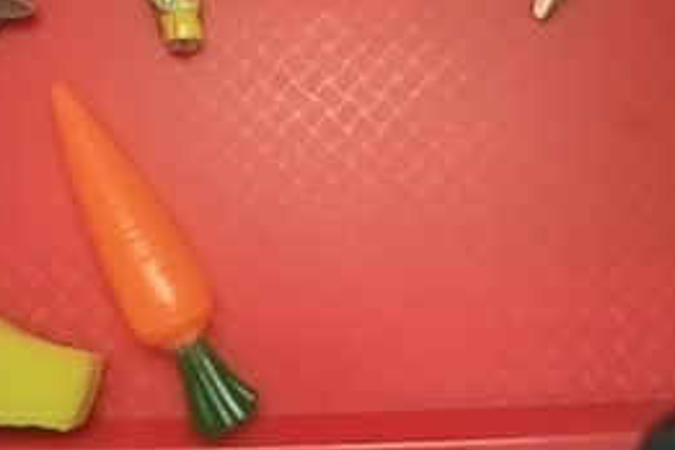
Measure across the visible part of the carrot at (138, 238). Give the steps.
Real size ≈ 12.1 cm
Opposite edges: (76, 96), (223, 432)
Size in pixels = sqrt((223 - 76)^2 + (432 - 96)^2) = 367 px
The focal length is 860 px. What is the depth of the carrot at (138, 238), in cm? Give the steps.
Distance = focal length * real size / size in pixels = 860 * 12.1 / 367 = 28.4 cm
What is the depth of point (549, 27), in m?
0.291
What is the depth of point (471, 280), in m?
0.285
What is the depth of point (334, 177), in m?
0.287
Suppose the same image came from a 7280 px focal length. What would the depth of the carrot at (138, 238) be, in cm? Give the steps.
Distance = focal length * real size / size in pixels = 7280 * 12.1 / 367 = 240.0 cm
